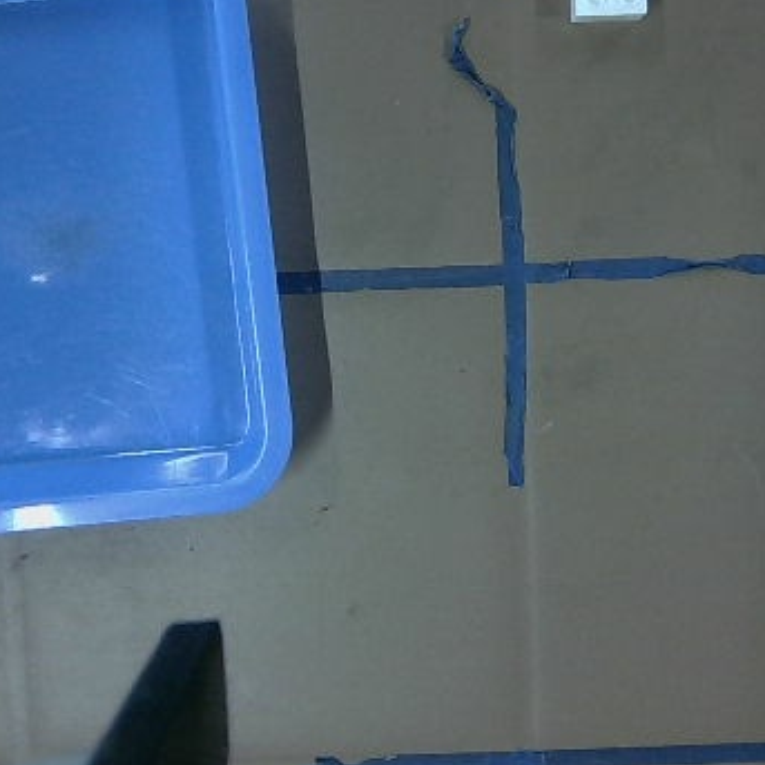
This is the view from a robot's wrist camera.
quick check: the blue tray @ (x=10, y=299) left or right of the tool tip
From what I can see, left.

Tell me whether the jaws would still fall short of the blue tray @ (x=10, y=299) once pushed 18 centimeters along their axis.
yes

